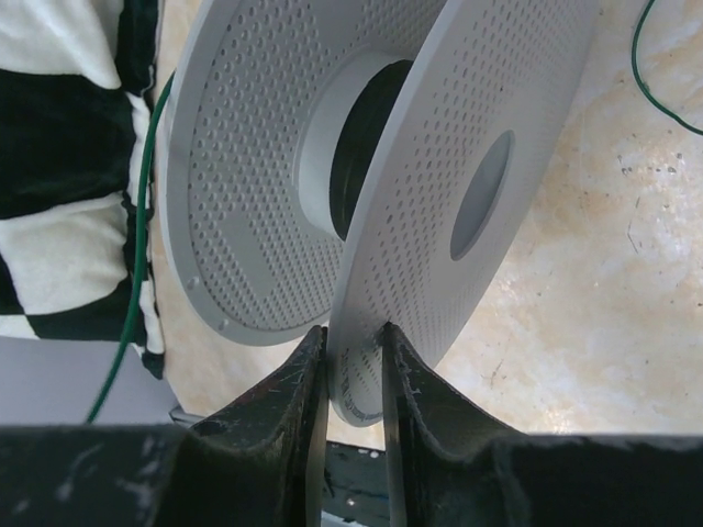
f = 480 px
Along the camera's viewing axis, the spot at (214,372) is 0.667 m out.
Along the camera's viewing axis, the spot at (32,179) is 0.468 m out.
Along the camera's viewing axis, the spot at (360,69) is 0.174 m out.
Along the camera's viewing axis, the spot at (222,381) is 0.664 m out.
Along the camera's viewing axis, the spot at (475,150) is 0.146 m out.
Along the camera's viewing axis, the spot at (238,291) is 0.183 m out.
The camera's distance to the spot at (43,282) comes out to 0.547 m.
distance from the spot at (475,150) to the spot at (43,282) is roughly 0.561 m
